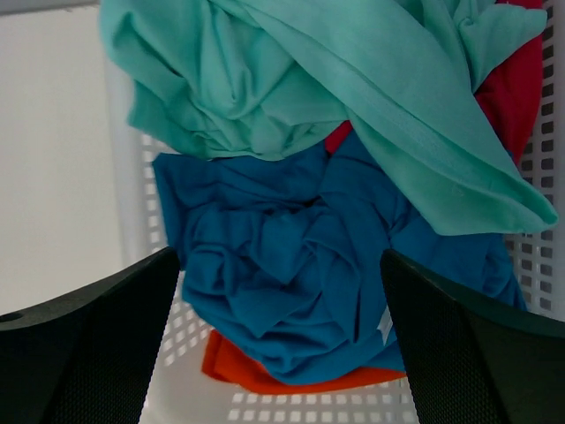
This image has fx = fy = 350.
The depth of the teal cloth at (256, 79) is 8.6 inches.
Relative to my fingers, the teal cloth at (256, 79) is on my left.
